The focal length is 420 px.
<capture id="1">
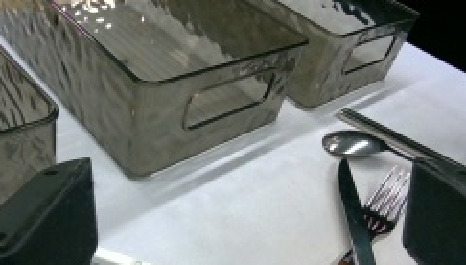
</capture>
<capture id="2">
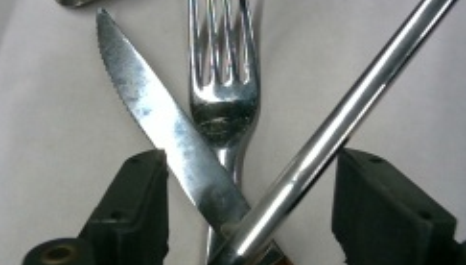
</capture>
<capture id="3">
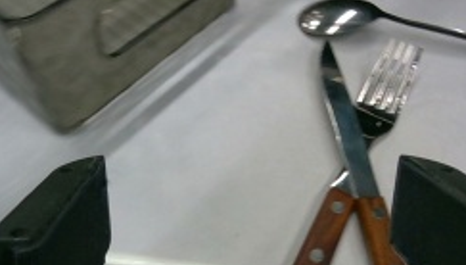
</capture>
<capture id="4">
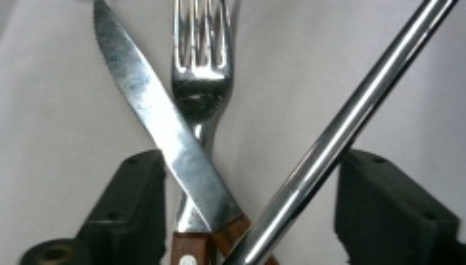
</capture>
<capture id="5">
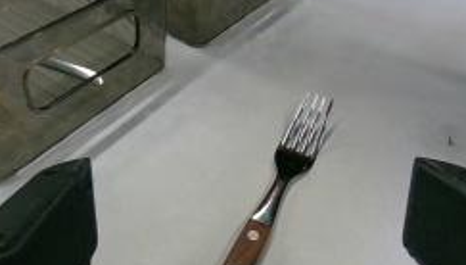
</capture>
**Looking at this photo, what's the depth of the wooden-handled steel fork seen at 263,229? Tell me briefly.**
Roughly 0.211 m from the viewpoint.

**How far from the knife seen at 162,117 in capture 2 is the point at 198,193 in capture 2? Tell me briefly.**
Approximately 0.028 m.

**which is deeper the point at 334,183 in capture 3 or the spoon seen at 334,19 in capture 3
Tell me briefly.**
The spoon seen at 334,19 in capture 3 is further away.

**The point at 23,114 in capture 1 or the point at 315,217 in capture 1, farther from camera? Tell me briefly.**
My answer is the point at 315,217 in capture 1.

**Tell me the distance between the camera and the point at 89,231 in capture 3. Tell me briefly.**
It's about 0.082 m away.

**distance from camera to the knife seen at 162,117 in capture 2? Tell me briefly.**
It's about 0.136 m away.

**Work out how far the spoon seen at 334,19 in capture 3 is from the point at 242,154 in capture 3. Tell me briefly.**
Roughly 0.120 m in a straight line.

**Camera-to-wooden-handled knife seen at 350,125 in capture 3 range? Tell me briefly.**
Its depth is about 0.226 m.

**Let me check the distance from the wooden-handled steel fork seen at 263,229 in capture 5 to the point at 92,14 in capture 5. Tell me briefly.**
Around 0.145 m, point to point.

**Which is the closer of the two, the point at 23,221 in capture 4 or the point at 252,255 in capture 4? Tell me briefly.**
That would be the point at 252,255 in capture 4.

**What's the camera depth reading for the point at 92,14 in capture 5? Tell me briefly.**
It's about 0.222 m away.

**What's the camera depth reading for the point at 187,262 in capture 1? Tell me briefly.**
The depth is 0.232 m.

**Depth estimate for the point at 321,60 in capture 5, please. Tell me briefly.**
0.346 m.

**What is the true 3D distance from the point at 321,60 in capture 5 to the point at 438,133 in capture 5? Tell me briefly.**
Looks like 0.105 m.

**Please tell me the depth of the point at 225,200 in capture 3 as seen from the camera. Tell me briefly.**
0.204 m.

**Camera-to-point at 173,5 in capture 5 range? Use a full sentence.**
The camera is 0.324 m from the point at 173,5 in capture 5.

